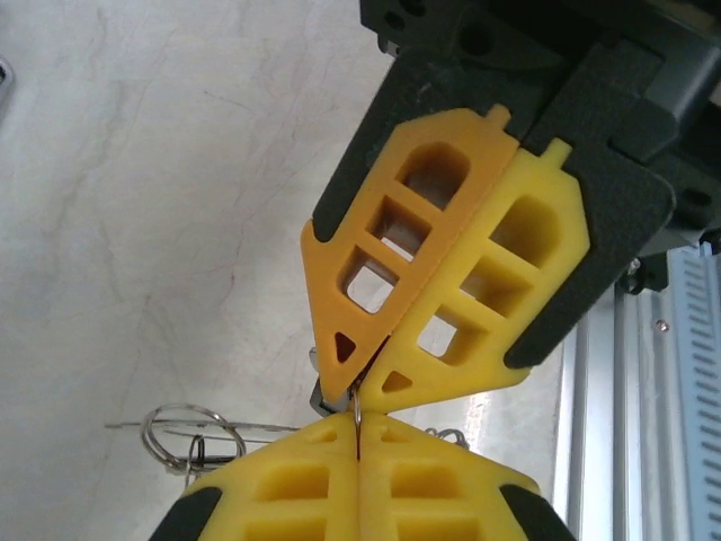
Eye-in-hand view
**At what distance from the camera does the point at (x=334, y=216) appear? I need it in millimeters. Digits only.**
83

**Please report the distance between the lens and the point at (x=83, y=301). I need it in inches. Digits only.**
10.9

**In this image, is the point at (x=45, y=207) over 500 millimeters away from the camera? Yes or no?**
No.

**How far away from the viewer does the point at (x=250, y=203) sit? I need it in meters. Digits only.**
0.330

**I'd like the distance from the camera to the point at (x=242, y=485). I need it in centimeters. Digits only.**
6.4

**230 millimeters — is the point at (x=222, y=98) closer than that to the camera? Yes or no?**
No.

